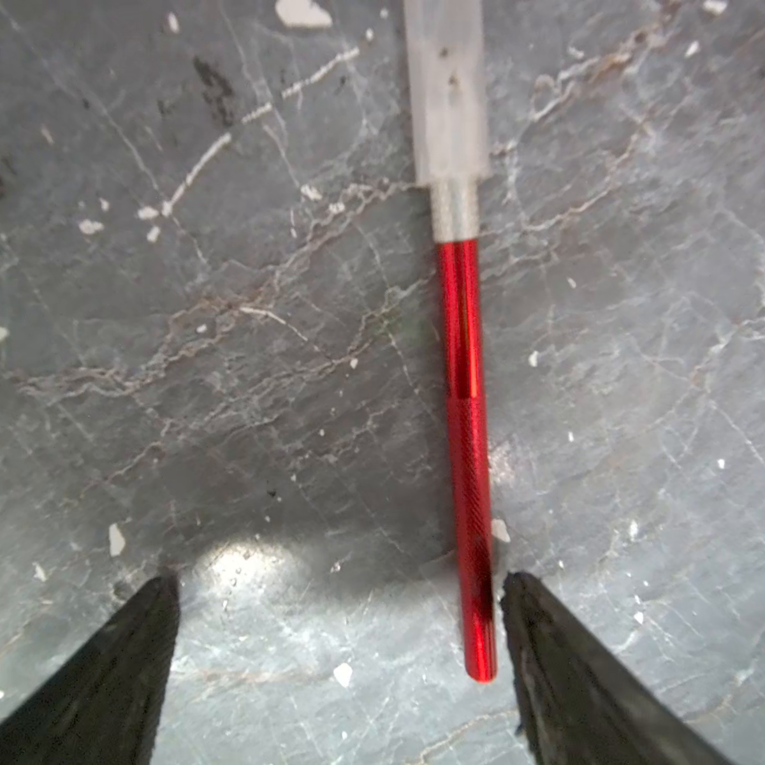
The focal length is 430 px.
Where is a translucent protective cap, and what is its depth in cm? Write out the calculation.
Pixel: (451, 70)
Edge pixels: (409, 92), (485, 88)
Span in the image = sqrt((485 - 409)^2 + (92 - 88)^2) = 76 px
Physical span ≈ 1.3 cm
Distance from the camera = focal length * physical span / span in the image = 430 * 1.3 / 76 = 7.4 cm
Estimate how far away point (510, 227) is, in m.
0.081
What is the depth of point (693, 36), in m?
0.075
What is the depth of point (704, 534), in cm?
10.2
